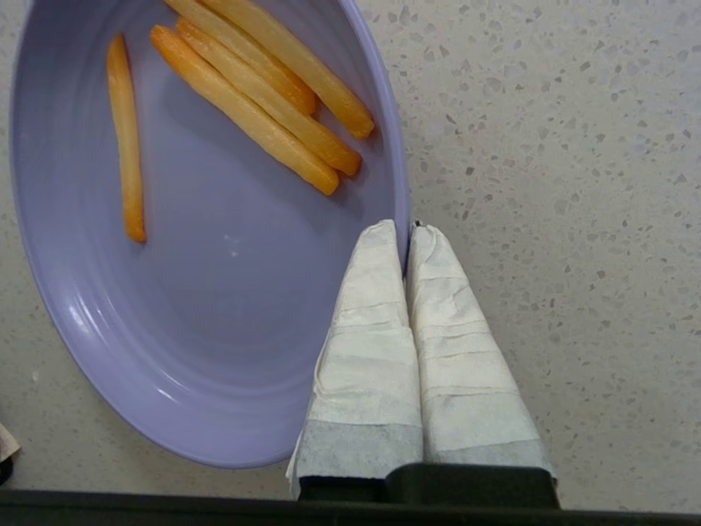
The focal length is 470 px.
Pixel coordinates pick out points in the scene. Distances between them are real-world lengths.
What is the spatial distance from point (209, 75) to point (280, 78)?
28 millimetres

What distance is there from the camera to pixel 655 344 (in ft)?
0.64

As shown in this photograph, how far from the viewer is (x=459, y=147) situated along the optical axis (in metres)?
0.19

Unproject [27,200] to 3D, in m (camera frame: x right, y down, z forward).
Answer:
(-0.145, -0.028, 0.212)

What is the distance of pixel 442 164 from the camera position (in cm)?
19.1

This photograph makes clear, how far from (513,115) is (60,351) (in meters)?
0.28

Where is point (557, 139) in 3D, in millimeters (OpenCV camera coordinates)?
(79, -47, 178)

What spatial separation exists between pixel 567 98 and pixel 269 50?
0.368 ft

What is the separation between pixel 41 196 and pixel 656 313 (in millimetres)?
272

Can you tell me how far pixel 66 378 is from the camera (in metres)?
0.28

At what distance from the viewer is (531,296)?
0.20 meters

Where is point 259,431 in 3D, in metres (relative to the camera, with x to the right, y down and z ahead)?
(-0.037, 0.070, 0.194)

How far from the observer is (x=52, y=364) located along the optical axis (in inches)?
11.10

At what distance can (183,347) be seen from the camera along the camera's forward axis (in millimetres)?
224

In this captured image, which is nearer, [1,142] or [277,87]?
[277,87]

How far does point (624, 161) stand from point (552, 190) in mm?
27

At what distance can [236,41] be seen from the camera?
0.18 meters

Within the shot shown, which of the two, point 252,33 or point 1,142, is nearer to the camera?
point 252,33

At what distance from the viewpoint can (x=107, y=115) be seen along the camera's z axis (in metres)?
0.21

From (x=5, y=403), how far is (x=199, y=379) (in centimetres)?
17.6
